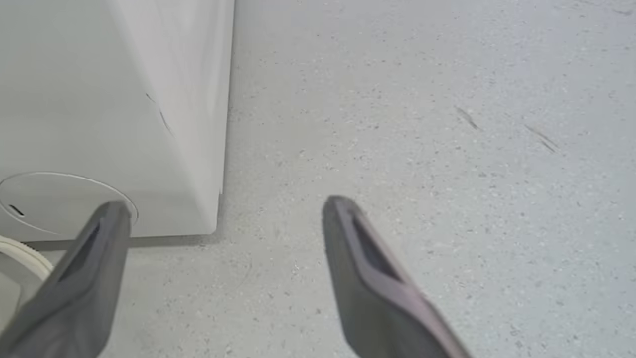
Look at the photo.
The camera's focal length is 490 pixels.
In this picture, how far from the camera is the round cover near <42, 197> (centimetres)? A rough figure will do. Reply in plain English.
The round cover near <42, 197> is at a depth of 34 cm.

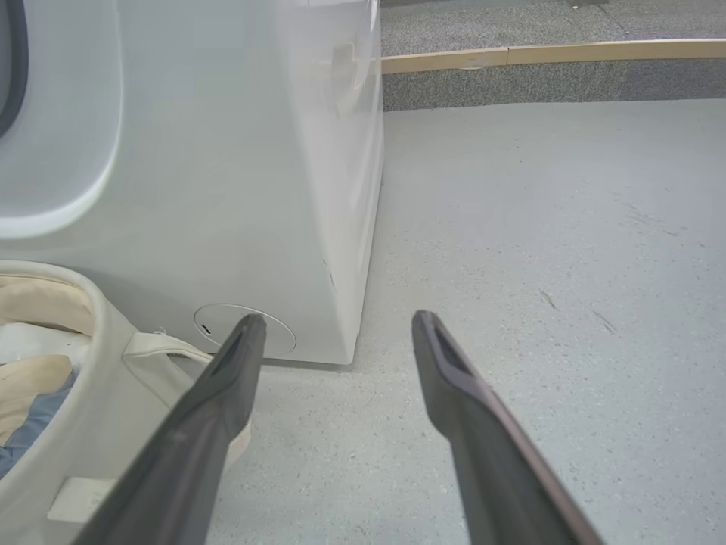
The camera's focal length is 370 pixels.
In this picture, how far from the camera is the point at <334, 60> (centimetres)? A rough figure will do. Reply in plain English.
The point at <334, 60> is at a depth of 27 cm.

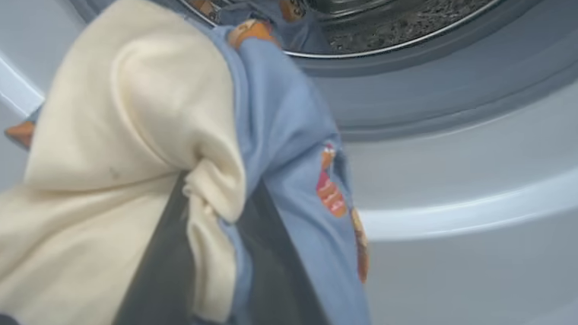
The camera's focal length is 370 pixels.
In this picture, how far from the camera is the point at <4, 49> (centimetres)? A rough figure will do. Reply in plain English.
The point at <4, 49> is at a depth of 19 cm.

